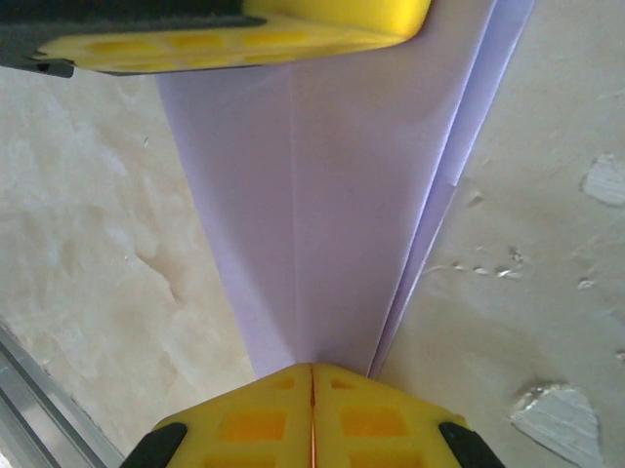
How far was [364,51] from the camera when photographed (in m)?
0.080

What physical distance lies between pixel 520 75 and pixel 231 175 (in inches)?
2.75

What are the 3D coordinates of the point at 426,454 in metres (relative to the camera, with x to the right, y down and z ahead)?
(0.017, 0.032, 0.057)

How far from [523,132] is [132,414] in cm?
15.6

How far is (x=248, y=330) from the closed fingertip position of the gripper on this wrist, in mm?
25

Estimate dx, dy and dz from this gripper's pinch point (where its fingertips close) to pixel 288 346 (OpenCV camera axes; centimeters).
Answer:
(-0.7, -0.7, 0.6)

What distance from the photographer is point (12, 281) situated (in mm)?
193

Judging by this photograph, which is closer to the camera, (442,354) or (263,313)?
(442,354)

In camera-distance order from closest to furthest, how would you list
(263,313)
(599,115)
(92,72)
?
1. (599,115)
2. (263,313)
3. (92,72)

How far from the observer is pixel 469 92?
0.070 metres

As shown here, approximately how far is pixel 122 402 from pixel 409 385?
119mm

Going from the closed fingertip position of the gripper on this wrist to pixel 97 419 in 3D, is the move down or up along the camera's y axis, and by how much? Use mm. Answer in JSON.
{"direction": "down", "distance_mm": 41}

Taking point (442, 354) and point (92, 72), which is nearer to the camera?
point (442, 354)

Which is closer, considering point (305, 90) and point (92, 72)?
point (305, 90)

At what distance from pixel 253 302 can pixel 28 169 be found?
5.42 inches

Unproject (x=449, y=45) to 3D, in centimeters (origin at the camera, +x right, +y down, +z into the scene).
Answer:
(2.5, -3.6, 7.1)

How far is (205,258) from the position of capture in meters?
0.113

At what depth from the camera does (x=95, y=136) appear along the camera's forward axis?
13.8cm

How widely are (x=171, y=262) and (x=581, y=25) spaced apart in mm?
115

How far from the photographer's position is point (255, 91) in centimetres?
9.6

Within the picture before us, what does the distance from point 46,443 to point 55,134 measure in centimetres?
15.4

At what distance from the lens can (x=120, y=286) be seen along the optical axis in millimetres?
139

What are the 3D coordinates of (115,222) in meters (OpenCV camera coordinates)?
(-0.070, -0.006, 0.137)

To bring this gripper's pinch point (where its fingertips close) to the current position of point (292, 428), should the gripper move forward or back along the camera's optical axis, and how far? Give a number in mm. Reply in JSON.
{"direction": "back", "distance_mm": 31}

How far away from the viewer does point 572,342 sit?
65 millimetres

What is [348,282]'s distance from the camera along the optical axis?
3.46 inches

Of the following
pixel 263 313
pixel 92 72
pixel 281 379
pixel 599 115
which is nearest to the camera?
pixel 599 115
